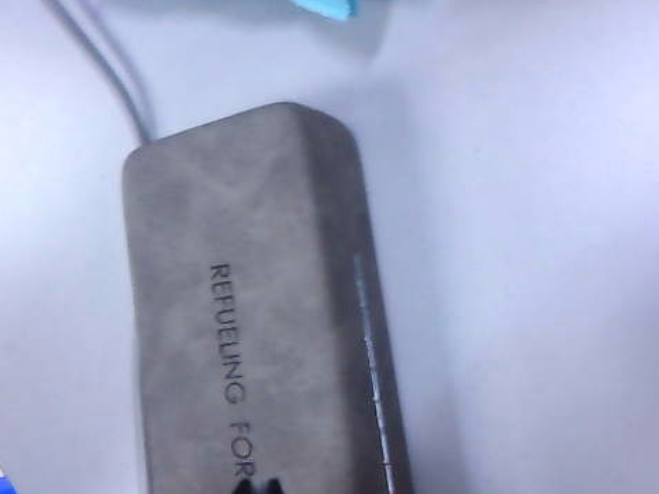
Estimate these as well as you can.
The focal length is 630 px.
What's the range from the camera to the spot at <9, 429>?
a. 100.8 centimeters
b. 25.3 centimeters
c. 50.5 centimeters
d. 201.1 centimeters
b
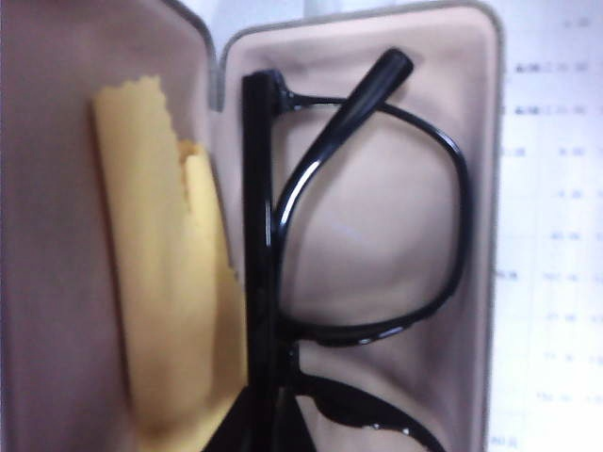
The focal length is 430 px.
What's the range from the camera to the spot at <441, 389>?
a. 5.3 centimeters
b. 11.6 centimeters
b
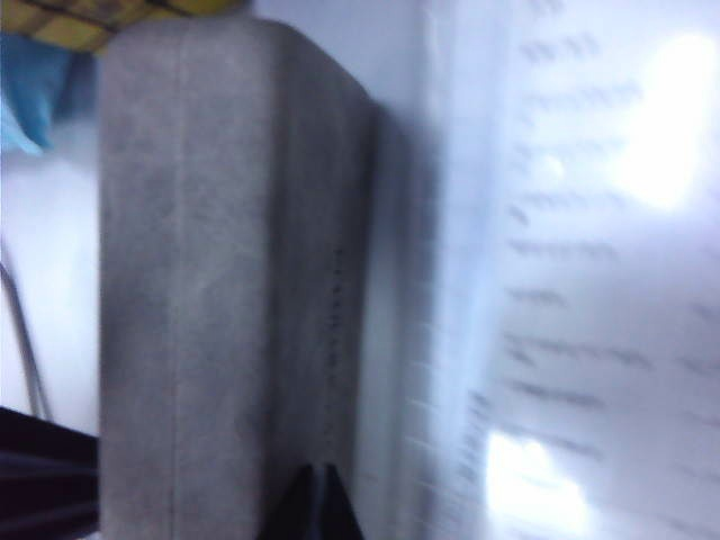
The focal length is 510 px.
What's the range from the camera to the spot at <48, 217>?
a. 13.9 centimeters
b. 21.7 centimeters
b
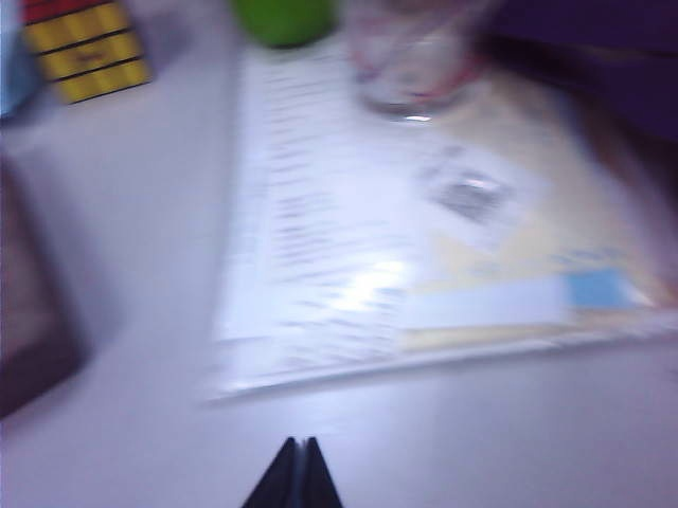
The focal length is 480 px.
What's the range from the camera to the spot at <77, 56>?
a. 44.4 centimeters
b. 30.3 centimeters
b
